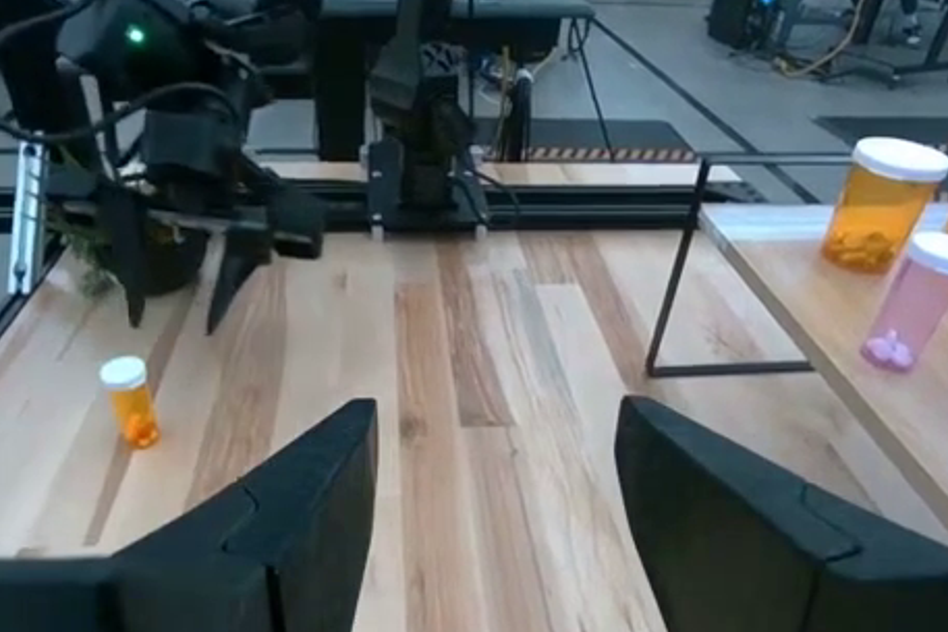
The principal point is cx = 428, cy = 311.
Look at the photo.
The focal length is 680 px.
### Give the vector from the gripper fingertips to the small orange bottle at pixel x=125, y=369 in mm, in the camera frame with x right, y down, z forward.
(-208, 18, 314)

